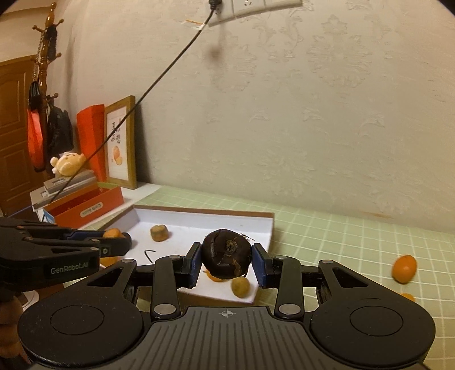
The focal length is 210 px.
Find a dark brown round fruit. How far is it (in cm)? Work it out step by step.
Location: (227, 258)
Endpoints: (218, 277), (233, 231)
Span in the image = √((233 - 218)² + (277 - 231)²) = 48 px
True span ≈ 3.2 cm
Distance = focal length × true span / span in the image = 210 × 3.2 / 48 = 14.0 cm
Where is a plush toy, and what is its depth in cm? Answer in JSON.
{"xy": [68, 164], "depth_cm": 79.0}
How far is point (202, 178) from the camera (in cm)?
64.9
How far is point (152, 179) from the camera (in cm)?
79.2
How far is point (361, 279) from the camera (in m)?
0.067
